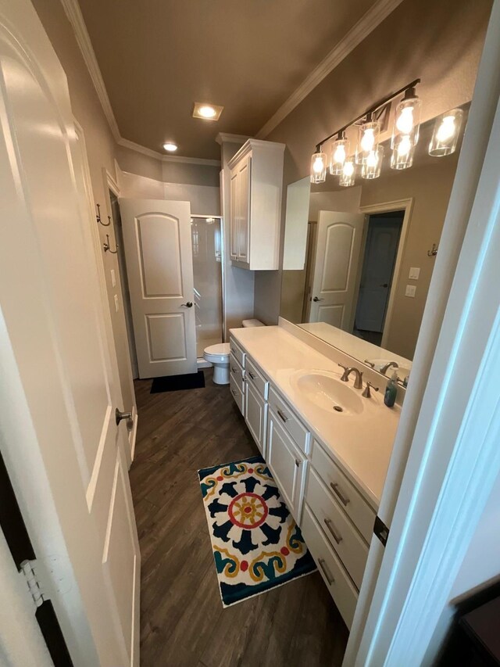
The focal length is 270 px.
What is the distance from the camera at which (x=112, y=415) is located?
3.15 ft

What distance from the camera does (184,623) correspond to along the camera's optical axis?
1.16m

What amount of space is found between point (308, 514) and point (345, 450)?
488mm

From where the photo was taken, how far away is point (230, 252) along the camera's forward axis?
2.99 meters

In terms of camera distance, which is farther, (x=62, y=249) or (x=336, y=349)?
(x=336, y=349)

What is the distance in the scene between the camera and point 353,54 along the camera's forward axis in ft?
4.62

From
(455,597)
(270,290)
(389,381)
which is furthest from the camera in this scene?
(270,290)

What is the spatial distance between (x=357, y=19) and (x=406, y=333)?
5.07ft

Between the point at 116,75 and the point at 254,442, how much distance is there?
2.84m

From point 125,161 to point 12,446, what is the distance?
3.45 meters

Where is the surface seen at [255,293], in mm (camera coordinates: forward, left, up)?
(3186, -70, 477)

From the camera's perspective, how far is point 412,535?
556 millimetres

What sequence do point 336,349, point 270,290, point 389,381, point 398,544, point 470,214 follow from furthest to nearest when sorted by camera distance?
point 270,290 → point 336,349 → point 389,381 → point 398,544 → point 470,214

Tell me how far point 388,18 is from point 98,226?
1755mm

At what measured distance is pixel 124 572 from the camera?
3.02 ft

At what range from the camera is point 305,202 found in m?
2.01

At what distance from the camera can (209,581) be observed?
1.31 meters

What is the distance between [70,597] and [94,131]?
2283mm

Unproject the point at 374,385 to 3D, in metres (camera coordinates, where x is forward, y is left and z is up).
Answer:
(1.44, -0.68, -0.28)

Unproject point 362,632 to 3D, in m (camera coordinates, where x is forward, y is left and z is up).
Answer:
(0.76, -0.32, -0.85)

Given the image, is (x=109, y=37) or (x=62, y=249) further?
(x=109, y=37)

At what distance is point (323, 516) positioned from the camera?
1.12 meters

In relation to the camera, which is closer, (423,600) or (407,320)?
(423,600)
